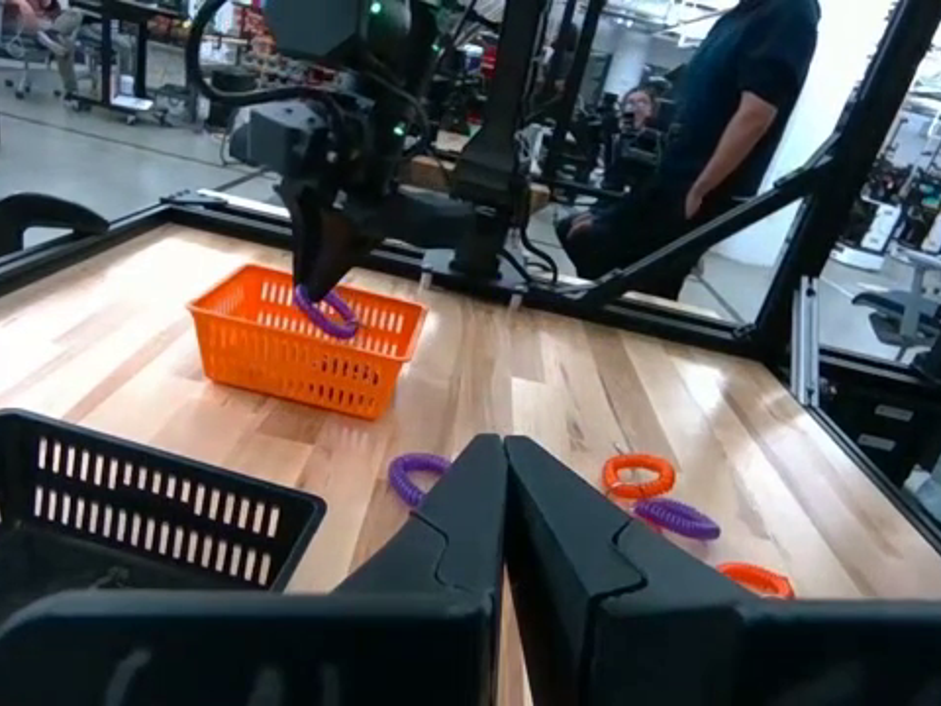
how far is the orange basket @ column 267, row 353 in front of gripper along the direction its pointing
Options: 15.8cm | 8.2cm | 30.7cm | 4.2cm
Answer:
30.7cm
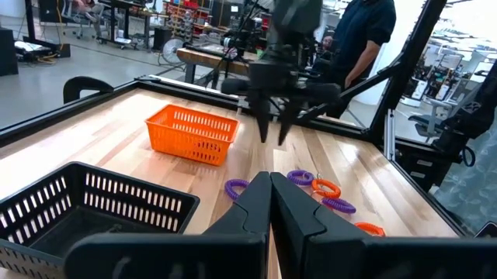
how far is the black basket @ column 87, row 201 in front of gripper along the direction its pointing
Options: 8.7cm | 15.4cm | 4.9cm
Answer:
15.4cm
